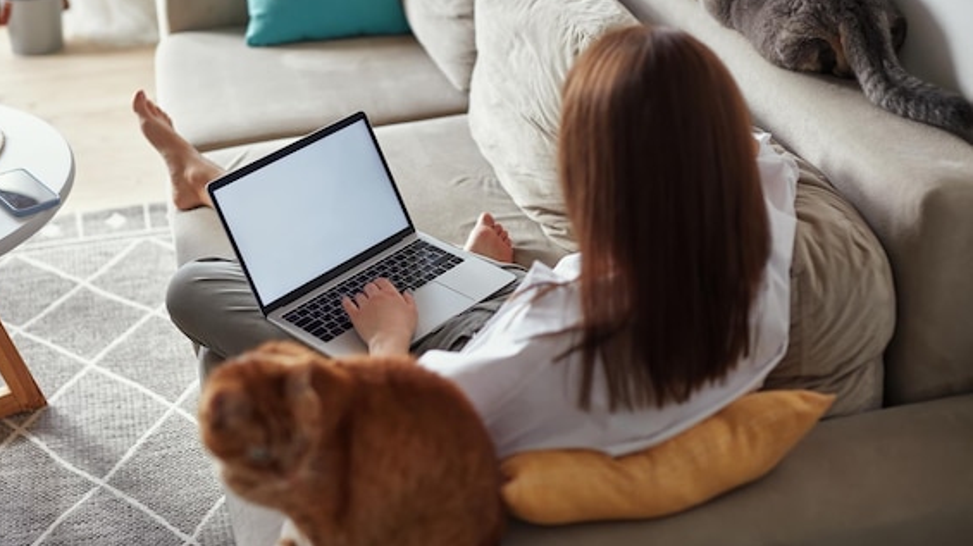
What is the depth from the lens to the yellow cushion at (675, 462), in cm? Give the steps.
Edge pixels: (502, 492), (832, 403)
Real span parallel to the image plane ≈ 36.3 cm
Span in the image = √((832 − 502)² + (492 − 403)²) = 342 px
Focal length ≈ 1160 px
Distance = focal length × real span / span in the image = 1160 × 36.3 / 342 = 123.1 cm
